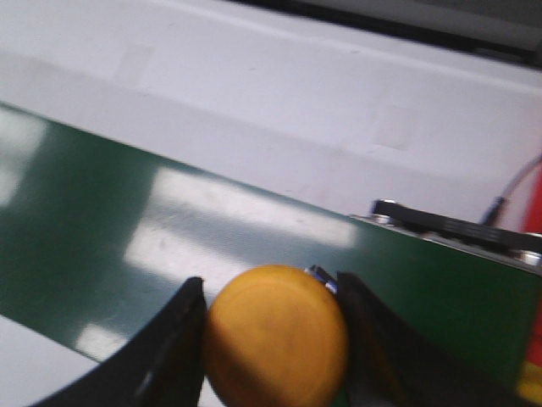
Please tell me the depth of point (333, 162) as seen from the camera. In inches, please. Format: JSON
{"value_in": 14.6}
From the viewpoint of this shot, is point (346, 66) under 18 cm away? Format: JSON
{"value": false}
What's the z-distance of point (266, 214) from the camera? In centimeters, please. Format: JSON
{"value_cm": 29.2}
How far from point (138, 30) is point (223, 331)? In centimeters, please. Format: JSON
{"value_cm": 43.5}
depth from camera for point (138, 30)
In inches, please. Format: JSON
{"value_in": 17.9}
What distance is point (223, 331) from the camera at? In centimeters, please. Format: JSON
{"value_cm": 9.6}
